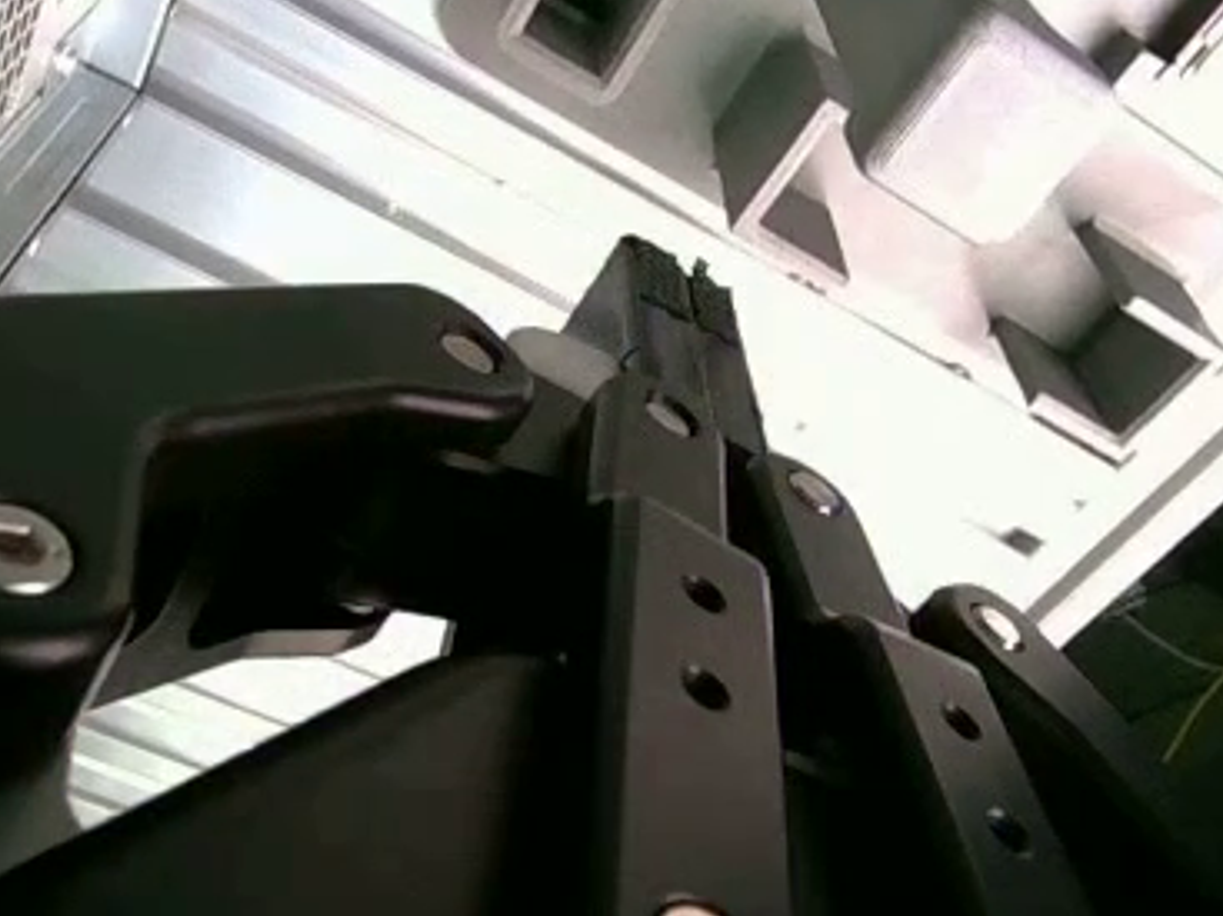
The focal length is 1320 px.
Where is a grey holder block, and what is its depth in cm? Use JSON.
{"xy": [784, 111], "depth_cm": 30.8}
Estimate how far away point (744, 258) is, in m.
0.363
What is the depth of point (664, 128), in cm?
33.5
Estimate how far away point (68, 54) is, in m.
0.291
